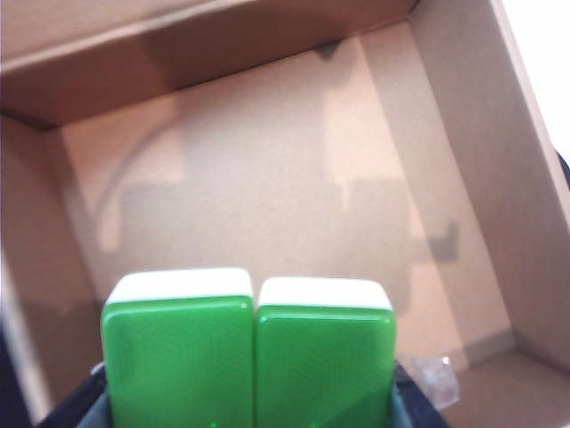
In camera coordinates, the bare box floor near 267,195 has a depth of 19.9 centimetres.
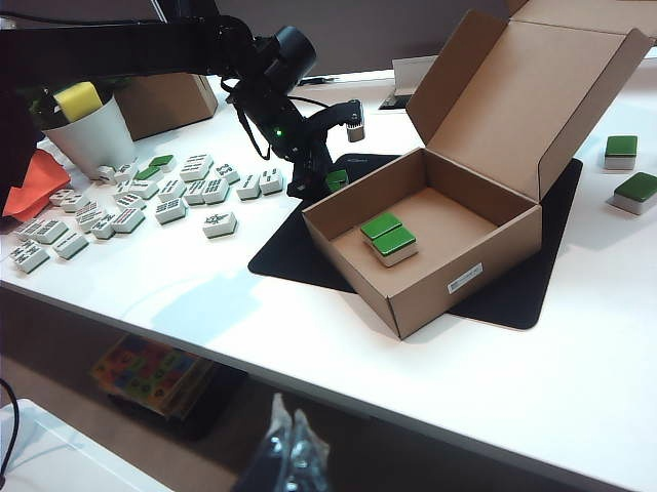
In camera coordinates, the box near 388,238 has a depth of 54.2 centimetres.
